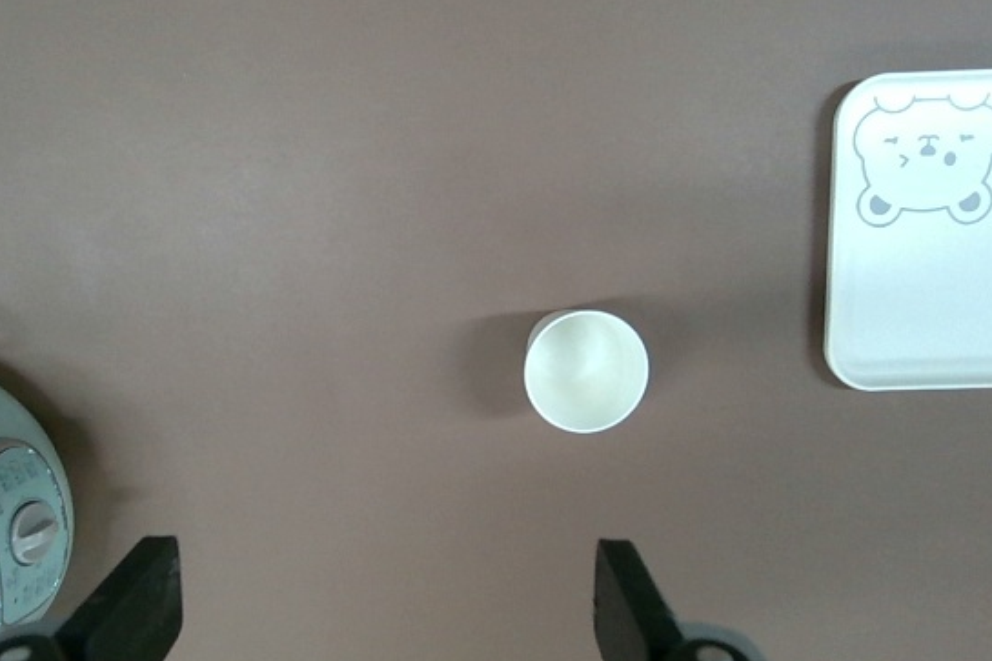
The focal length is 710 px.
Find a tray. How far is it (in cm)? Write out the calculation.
Position in the image: (918, 274)
Edge pixels: (916, 73), (916, 388)
Span in the image = 388 - 73 = 315 px
Physical span ~ 22.2 cm
Distance = focal length * physical span / span in the image = 710 * 22.2 / 315 = 50.0 cm
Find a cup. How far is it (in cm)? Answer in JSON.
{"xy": [585, 366], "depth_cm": 51.9}
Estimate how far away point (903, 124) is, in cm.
48.8
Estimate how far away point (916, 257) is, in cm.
50.0
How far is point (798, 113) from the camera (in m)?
0.492
